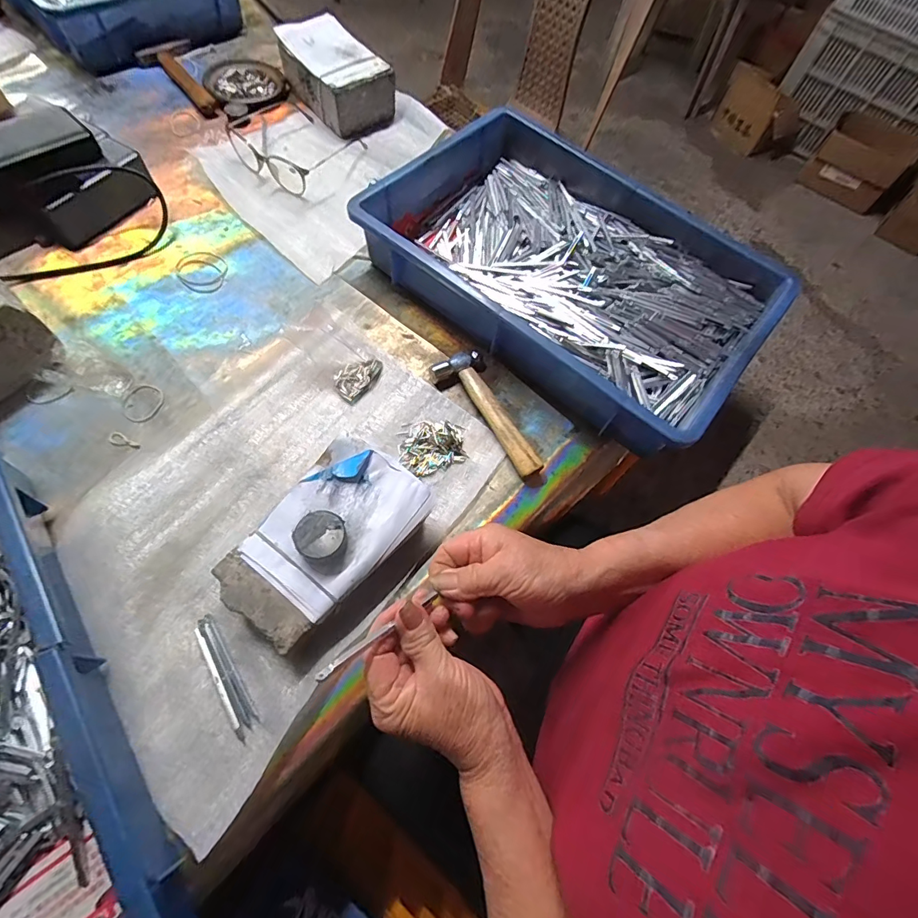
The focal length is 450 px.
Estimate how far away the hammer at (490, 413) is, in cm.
47.5
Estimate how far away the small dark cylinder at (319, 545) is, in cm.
35.4
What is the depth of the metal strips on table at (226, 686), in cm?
35.2
